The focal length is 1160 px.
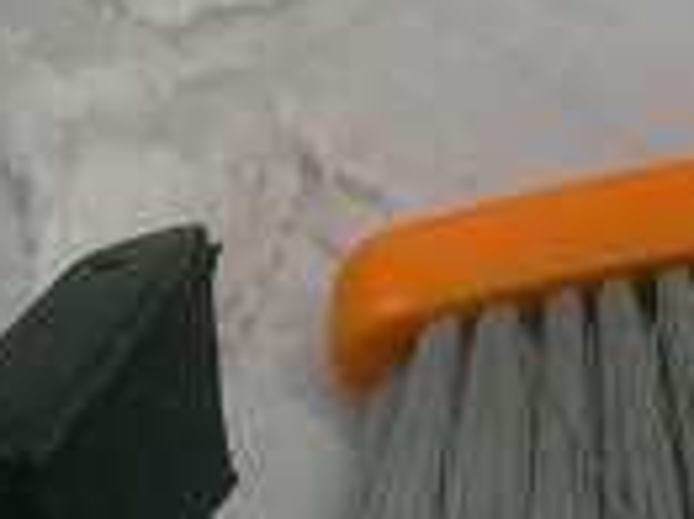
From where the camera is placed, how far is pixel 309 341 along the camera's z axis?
16.0cm

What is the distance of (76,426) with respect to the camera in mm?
73

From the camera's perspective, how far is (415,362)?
14.8 centimetres

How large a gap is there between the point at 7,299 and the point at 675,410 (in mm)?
94

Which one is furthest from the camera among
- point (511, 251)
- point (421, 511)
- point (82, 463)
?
point (511, 251)

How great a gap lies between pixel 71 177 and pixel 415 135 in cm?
5.2

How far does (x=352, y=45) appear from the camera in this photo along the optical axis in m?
0.19

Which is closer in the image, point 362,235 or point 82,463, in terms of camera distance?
point 82,463

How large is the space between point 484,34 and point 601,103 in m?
0.02

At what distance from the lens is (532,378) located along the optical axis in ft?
0.47

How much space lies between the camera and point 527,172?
0.18 metres

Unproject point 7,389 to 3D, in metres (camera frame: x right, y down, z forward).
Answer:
(-0.021, 0.008, 0.076)

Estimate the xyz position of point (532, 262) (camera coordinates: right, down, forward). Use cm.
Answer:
(2.4, 0.0, 14.8)

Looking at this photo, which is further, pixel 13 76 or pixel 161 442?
pixel 13 76

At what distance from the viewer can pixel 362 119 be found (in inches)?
7.25

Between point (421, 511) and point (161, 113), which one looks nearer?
point (421, 511)

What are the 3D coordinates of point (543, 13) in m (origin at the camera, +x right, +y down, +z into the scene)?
(0.034, -0.042, 0.194)

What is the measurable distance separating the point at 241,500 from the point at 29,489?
0.08 meters

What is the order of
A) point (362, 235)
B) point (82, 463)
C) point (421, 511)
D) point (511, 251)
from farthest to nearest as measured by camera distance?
1. point (362, 235)
2. point (511, 251)
3. point (421, 511)
4. point (82, 463)

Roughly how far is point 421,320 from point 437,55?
0.192 ft

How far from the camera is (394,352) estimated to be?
0.498 feet

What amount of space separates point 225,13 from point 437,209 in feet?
0.17

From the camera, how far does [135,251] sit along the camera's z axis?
97mm
